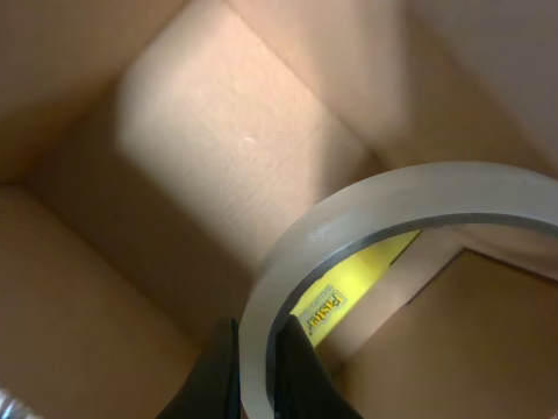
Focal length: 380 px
### Estimate the true distance between the surface at x=128, y=256 and the box at x=199, y=128.
A straight line from the surface at x=128, y=256 to the box at x=199, y=128 would be 7.1 centimeters long.

### From where the camera is, is the surface at x=20, y=141 the more distant one compared to the surface at x=320, y=155?
no

### Does the box at x=199, y=128 fall at a range of less than 40 centimeters from the camera?
yes

### the camera and the surface at x=84, y=303 less than 8 centimeters apart?
no

